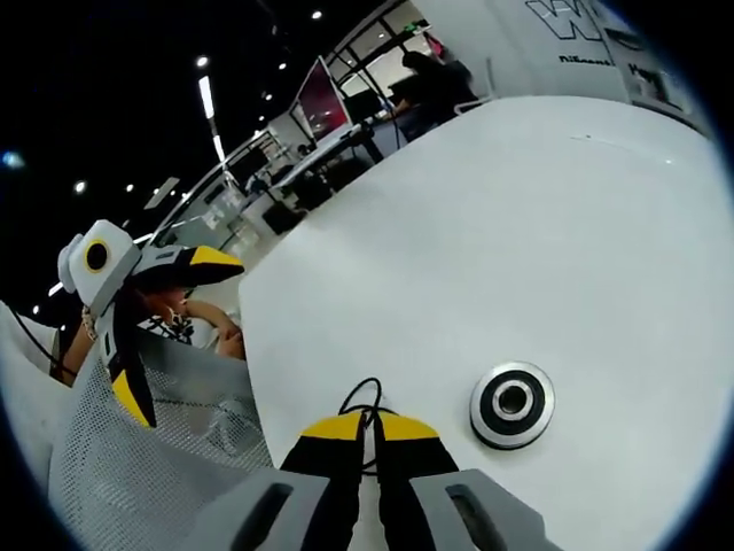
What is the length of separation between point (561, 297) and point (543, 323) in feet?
0.079

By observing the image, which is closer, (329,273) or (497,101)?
(329,273)

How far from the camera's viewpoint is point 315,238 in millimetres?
406

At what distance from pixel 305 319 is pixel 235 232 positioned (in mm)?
4979

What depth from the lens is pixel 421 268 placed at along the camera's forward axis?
8.41 inches

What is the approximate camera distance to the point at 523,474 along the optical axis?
0.242 ft

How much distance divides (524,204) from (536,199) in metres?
0.018

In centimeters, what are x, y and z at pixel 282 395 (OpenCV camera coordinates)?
(-7.7, 9.0, 19.1)

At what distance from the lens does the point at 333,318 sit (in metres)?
0.230

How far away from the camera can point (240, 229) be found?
426.5 cm

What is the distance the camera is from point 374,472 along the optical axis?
11.3 centimetres

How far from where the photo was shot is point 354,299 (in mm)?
232

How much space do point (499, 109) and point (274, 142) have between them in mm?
4605

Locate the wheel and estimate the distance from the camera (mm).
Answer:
[512,403], 89 mm

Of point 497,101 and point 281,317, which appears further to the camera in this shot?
point 497,101

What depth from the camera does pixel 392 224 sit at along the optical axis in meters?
0.298

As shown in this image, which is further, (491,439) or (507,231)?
(507,231)

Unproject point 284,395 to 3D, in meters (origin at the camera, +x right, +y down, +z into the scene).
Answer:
(-0.075, 0.090, 0.190)
